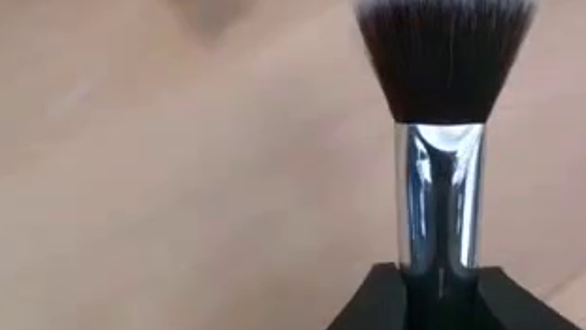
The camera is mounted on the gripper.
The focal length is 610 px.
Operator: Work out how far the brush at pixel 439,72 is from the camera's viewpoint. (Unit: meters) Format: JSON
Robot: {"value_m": 0.086}
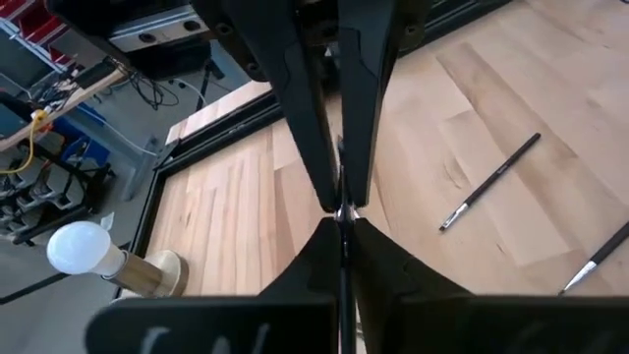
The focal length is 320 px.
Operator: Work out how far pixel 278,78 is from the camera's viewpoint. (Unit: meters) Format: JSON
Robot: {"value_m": 0.097}
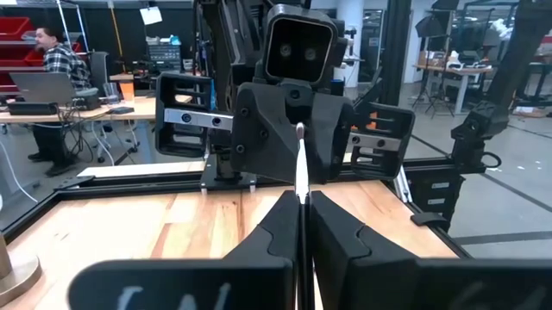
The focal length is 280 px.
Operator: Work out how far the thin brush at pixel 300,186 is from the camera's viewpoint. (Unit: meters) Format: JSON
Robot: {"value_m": 0.107}
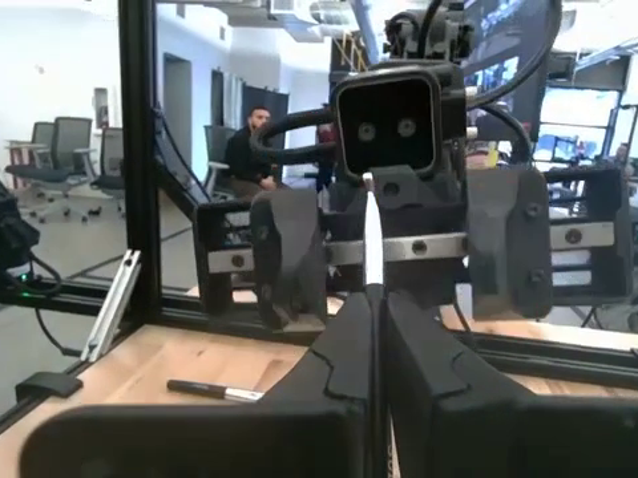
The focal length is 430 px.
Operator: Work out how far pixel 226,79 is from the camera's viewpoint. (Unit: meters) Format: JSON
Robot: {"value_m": 5.184}
